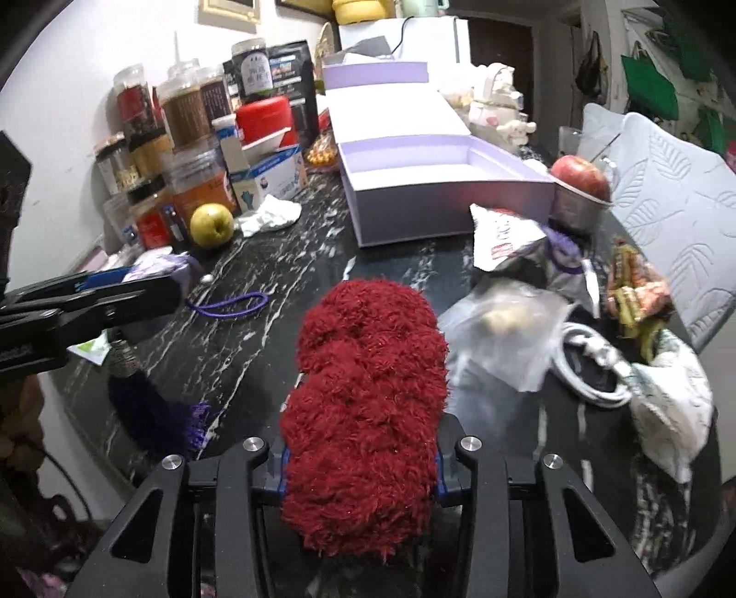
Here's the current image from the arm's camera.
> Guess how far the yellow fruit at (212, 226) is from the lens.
27.3 centimetres.
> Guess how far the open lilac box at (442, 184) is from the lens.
22.5 centimetres.
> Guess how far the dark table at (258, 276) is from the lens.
25.0 centimetres.
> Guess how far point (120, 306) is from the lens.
8.6 centimetres.
